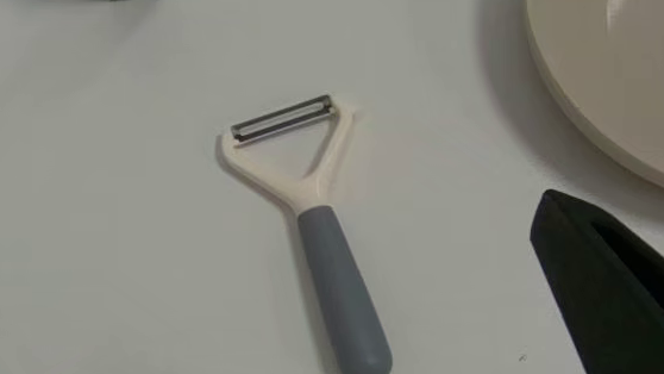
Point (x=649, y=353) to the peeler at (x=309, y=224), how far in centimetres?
27.4 centimeters.

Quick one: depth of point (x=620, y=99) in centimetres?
39.5 centimeters.

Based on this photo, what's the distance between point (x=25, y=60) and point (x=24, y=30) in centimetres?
2.0 centimeters.

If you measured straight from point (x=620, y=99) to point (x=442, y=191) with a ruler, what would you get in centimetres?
9.3 centimeters.

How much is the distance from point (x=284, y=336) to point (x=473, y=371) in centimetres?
8.6 centimeters.

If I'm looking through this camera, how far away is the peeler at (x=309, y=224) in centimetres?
36.8 centimeters.

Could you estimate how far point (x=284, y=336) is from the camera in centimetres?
36.4 centimeters.

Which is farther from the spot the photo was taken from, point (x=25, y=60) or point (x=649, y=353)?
Point (x=25, y=60).

